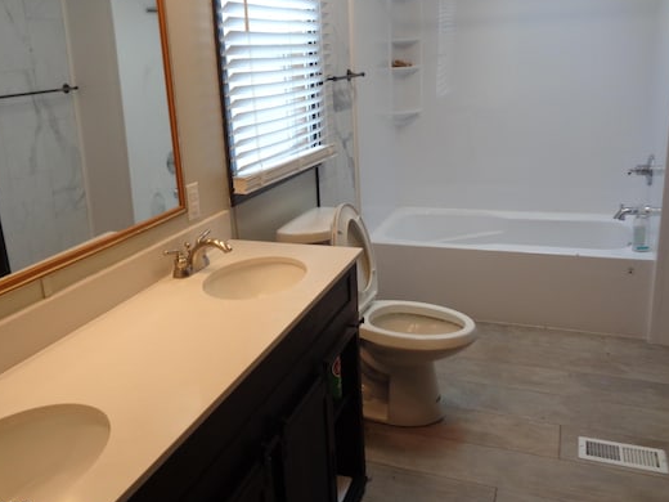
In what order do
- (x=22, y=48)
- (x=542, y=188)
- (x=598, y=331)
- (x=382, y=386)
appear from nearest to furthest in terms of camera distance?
(x=22, y=48) → (x=382, y=386) → (x=598, y=331) → (x=542, y=188)

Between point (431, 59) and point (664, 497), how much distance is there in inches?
114

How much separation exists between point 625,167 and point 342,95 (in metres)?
1.91

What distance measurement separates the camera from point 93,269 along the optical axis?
61.0 inches

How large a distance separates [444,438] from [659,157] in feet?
6.91

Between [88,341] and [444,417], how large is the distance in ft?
5.38

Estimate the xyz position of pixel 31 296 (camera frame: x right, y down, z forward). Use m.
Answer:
(-0.68, 0.10, 1.36)

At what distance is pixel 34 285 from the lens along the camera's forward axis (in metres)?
1.37

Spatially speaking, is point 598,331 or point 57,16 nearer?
point 57,16

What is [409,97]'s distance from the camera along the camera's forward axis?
415 centimetres

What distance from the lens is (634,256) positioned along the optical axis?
10.3 feet

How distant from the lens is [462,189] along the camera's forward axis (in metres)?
4.28

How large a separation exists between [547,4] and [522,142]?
84cm

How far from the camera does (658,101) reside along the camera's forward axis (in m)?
3.50

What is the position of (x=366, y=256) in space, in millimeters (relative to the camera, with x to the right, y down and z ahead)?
(131, 23, 2591)

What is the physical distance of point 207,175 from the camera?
2.04 m

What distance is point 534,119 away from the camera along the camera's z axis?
3977 millimetres

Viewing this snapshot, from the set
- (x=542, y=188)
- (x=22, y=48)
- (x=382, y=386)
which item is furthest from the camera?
(x=542, y=188)

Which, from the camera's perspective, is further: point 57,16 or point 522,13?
point 522,13

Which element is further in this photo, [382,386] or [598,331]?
[598,331]

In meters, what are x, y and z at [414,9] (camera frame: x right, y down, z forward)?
(0.53, -1.58, 4.03)

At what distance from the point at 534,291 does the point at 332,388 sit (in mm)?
1833

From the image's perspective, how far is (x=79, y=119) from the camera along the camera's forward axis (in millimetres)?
1481
